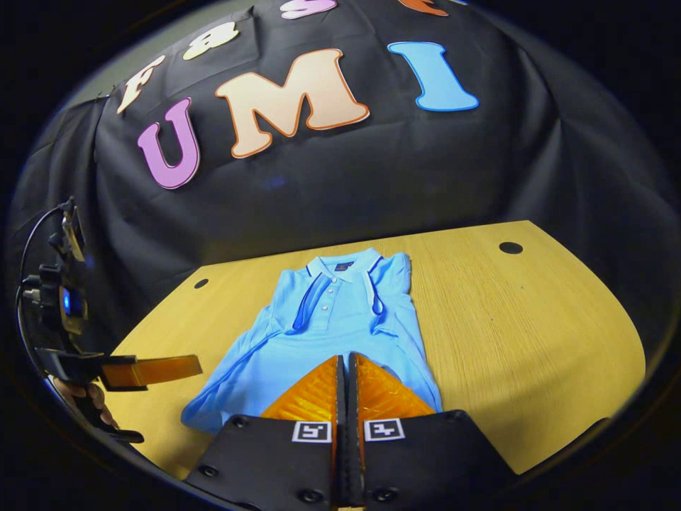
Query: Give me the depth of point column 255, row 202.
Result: 55.9 centimetres.
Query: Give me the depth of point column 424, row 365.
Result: 22.5 centimetres.
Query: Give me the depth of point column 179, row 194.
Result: 52.1 centimetres.
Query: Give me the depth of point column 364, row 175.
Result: 50.6 centimetres.
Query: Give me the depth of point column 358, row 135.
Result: 45.5 centimetres.
